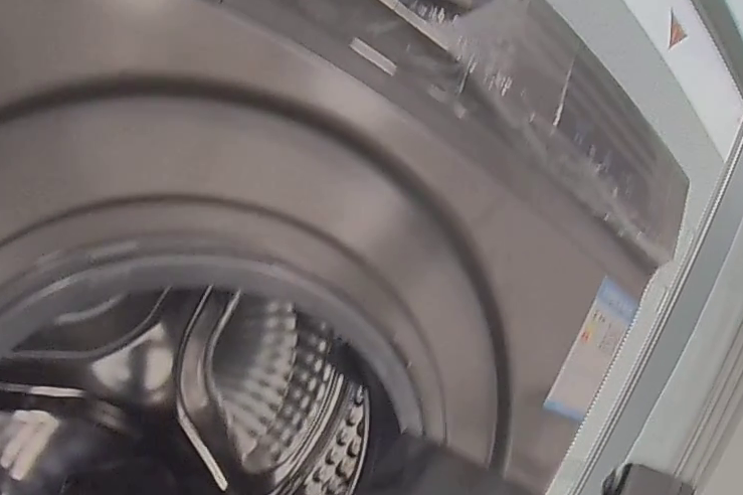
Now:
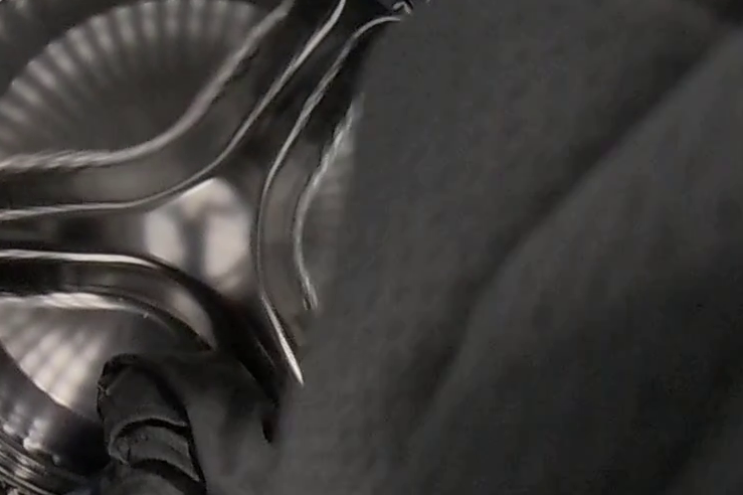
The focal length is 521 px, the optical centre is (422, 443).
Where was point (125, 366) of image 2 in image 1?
[83, 481]
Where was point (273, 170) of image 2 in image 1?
[188, 322]
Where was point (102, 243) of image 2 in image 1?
[58, 380]
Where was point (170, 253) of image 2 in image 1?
[112, 377]
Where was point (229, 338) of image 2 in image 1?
[151, 437]
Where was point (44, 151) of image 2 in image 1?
hidden
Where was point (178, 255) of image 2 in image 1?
[120, 376]
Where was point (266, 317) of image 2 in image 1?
[184, 424]
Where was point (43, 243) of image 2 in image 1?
[15, 374]
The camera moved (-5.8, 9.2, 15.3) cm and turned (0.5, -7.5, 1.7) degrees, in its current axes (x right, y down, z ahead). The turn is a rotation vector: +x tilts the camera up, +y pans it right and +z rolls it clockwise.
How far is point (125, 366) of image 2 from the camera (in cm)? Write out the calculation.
Match in image 1: (83, 481)
Lens distortion: too large to triangulate
Estimated depth ≈ 28.3 cm
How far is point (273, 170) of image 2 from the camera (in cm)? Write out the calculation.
Match in image 1: (188, 322)
Lens distortion: too large to triangulate
Estimated depth ≈ 34.7 cm
